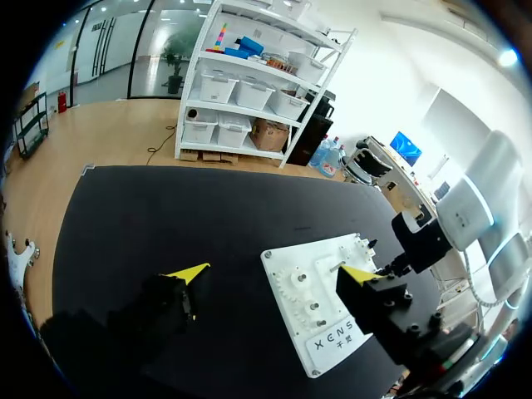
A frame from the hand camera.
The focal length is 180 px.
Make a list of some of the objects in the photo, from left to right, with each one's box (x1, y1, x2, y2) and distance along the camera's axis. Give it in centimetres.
1. white storage shelf: [181, 128, 284, 160], 157.8 cm
2. clear plastic storage bin: [183, 110, 218, 144], 123.3 cm
3. white storage shelf: [186, 88, 301, 127], 102.3 cm
4. white storage shelf: [199, 52, 320, 92], 105.4 cm
5. clear plastic storage bin: [200, 70, 239, 104], 100.3 cm
6. clear plastic storage bin: [218, 113, 252, 148], 132.7 cm
7. clear plastic storage bin: [236, 77, 276, 111], 115.7 cm
8. brown cardboard box: [251, 118, 289, 152], 153.0 cm
9. white gear assembly board: [261, 234, 376, 378], 23.1 cm
10. clear plastic storage bin: [269, 90, 309, 121], 130.2 cm
11. large water bottle: [308, 135, 331, 168], 194.6 cm
12. large water bottle: [318, 148, 340, 178], 195.9 cm
13. black office chair: [341, 140, 392, 185], 119.7 cm
14. computer monitor: [391, 131, 422, 166], 220.7 cm

